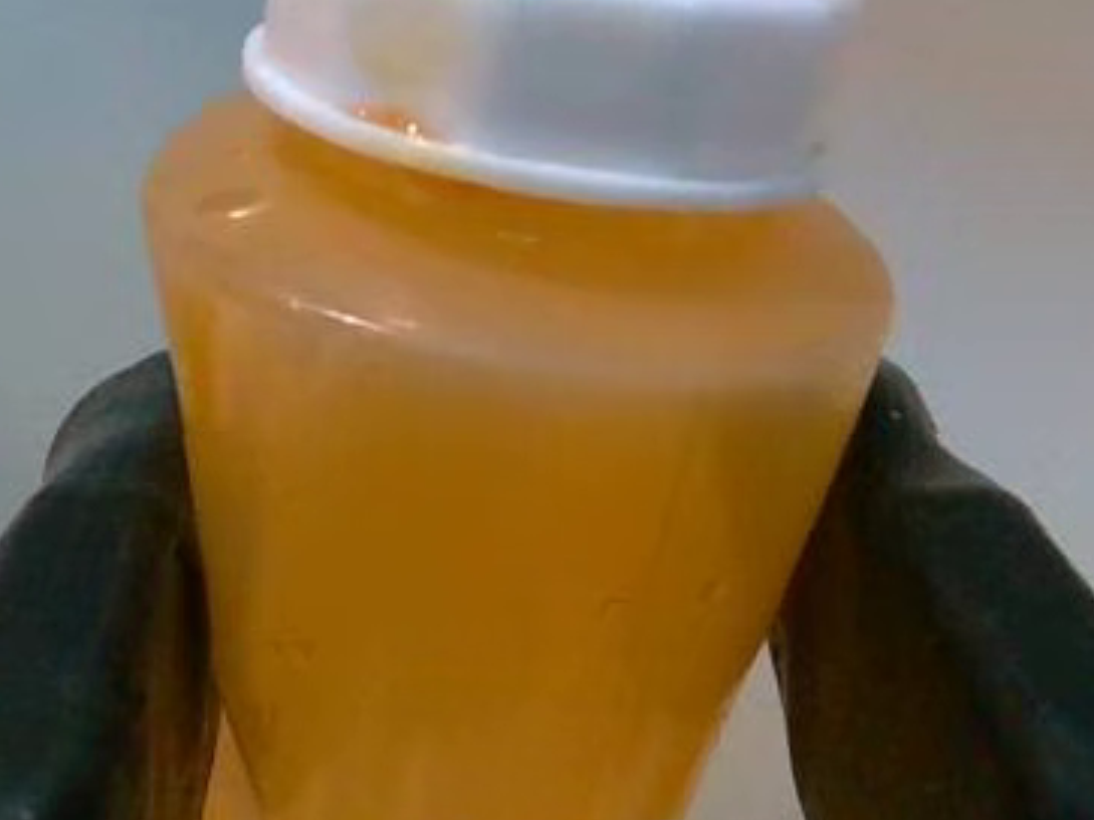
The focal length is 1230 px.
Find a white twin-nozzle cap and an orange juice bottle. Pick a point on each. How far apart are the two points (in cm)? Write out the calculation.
White twin-nozzle cap: pixel (531, 25), depth ≈ 5.9 cm
Orange juice bottle: pixel (525, 318), depth ≈ 6.1 cm
Difference in the image plane ≈ 1.4 cm
Depth difference = 6.1 − 5.9 = 0.2 cm
Straight-line distance = √(difference in the image plane² + depth difference²) = √(1.4² + 0.2²) = 1.4 cm
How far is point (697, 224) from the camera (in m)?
0.065
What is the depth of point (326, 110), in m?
0.064
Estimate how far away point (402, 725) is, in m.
0.074
